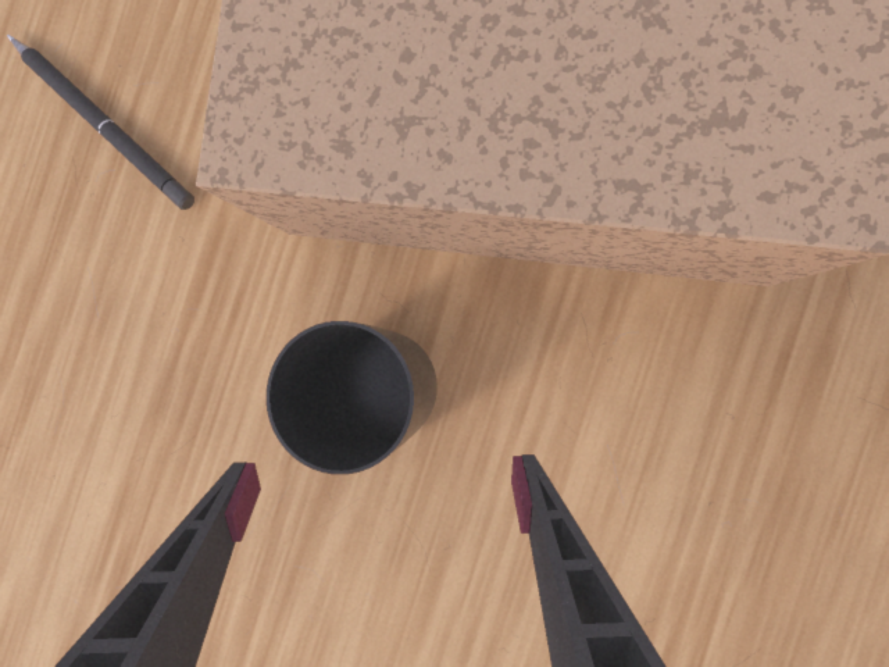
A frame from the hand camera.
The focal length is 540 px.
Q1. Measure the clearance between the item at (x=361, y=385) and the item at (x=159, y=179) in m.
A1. 0.089

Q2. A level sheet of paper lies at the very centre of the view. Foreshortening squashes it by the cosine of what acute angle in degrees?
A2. 8

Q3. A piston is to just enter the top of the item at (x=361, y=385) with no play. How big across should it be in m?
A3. 0.044

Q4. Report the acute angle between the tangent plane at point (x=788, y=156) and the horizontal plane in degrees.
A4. 0

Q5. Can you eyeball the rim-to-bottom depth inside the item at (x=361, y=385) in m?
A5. 0.047

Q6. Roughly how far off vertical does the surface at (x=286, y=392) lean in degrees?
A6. 0

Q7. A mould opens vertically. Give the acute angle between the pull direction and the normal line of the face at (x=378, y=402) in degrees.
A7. 0

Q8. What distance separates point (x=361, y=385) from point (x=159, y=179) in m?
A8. 0.120

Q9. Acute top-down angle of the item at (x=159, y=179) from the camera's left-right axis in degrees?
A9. 42

